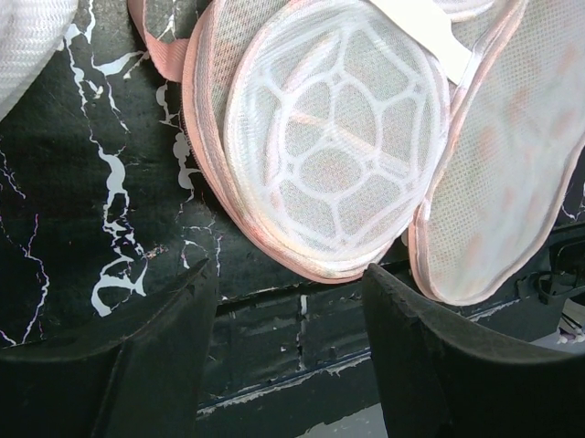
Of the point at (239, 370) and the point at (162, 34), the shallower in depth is the point at (162, 34).
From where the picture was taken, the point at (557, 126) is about 336 mm away.
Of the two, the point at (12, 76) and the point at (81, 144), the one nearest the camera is the point at (12, 76).
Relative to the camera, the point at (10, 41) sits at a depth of 93 mm.
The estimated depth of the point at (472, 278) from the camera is 323 mm.
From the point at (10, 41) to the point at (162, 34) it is 99 mm.
